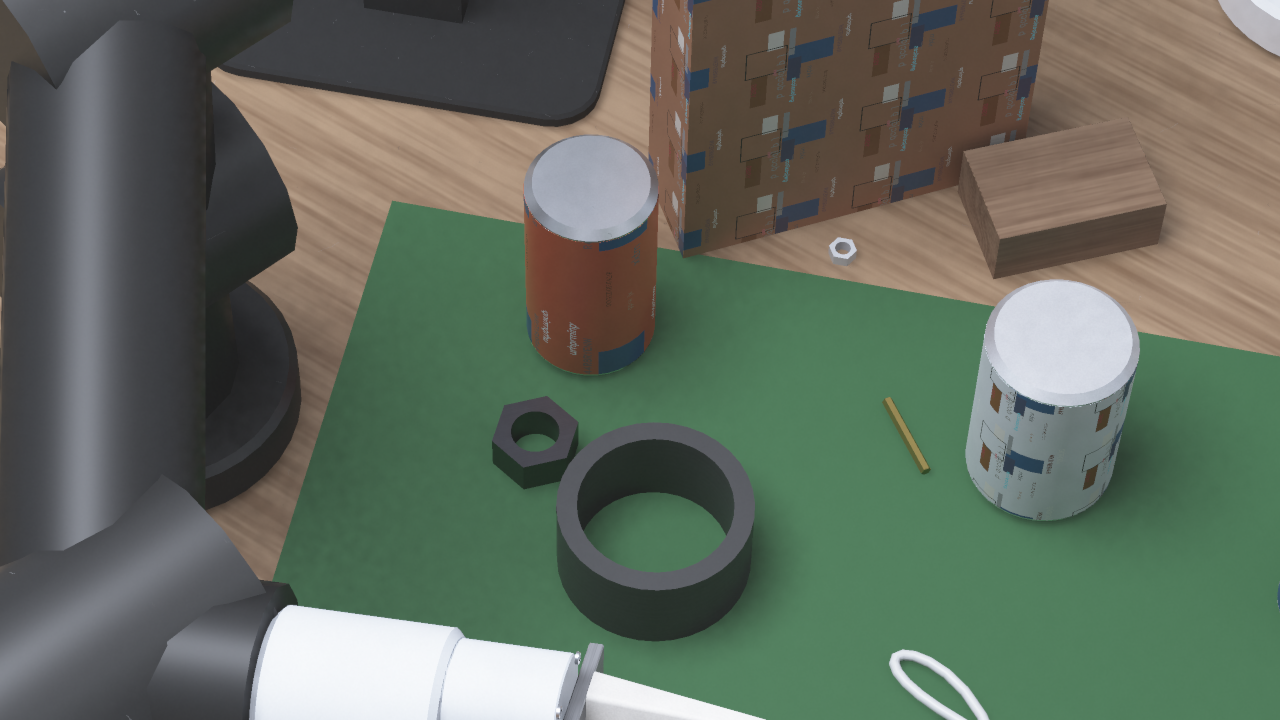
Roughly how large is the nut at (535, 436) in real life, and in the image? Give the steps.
Physical size ≈ 4.4 cm
Opposite edges: (535, 399), (535, 486)
Size in pixels = 486 − 399 = 87 px
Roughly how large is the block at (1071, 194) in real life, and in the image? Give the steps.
Physical size ≈ 9.8 cm
Opposite edges: (968, 217), (1154, 177)
Size in pixels = √((1154 − 968)² + (217 − 177)²) = 190 px
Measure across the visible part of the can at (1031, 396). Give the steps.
Physical size ≈ 7.3 cm
Opposite edges: (976, 385), (1125, 415)
Size in pixels = √((1125 − 976)² + (415 − 385)²) = 152 px
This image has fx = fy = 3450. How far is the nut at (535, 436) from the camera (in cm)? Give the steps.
Depth = focal length × physical size / size in pixels = 3450 × 4.4 / 87 = 174.5 cm
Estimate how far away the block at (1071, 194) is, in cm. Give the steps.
Depth = focal length × physical size / size in pixels = 3450 × 9.8 / 190 = 177.9 cm
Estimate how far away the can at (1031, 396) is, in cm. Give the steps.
Depth = focal length × physical size / size in pixels = 3450 × 7.3 / 152 = 165.7 cm
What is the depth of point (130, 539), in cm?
131.9
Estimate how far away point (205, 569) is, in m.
1.31
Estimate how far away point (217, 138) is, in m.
1.59
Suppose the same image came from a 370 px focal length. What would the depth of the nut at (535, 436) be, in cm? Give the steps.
Depth = focal length × physical size / size in pixels = 370 × 4.4 / 87 = 18.7 cm
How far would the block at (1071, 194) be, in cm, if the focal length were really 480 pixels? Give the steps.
Depth = focal length × physical size / size in pixels = 480 × 9.8 / 190 = 24.8 cm
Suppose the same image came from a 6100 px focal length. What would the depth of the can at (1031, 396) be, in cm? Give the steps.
Depth = focal length × physical size / size in pixels = 6100 × 7.3 / 152 = 293.0 cm
